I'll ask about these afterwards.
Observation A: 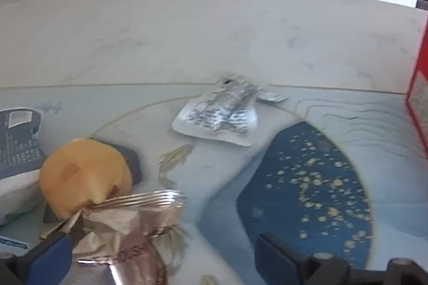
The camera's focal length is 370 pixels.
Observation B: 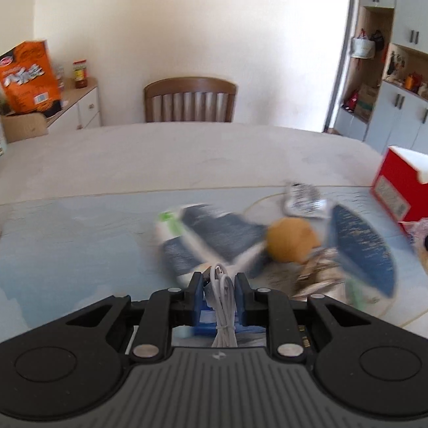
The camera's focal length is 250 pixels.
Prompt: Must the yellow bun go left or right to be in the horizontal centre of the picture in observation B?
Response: left

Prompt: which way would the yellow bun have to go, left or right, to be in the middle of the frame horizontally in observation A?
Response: right

